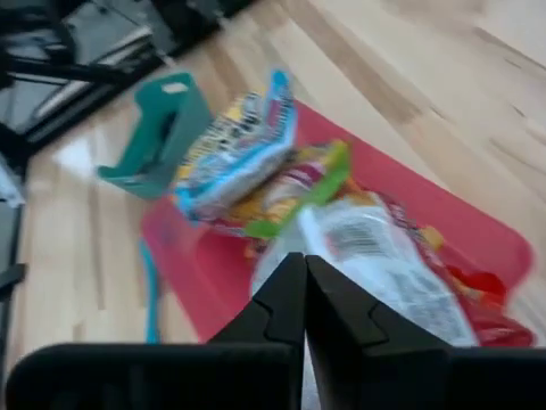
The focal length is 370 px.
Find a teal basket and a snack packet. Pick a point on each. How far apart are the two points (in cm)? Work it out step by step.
Teal basket: pixel (175, 90), depth ~ 48.4 cm
Snack packet: pixel (237, 154), depth ~ 26.4 cm
Offset in the image plane ~ 15.3 cm
Depth offset = 48.4 - 26.4 = 22.0 cm
Distance = sqrt(offset in the image plane**2 + depth offset**2) = sqrt(15.3**2 + 22.0**2) = 26.8 cm
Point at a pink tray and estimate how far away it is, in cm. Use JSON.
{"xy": [206, 269], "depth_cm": 36.3}
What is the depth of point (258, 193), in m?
0.288
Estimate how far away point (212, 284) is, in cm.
35.2
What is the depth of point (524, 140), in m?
0.298
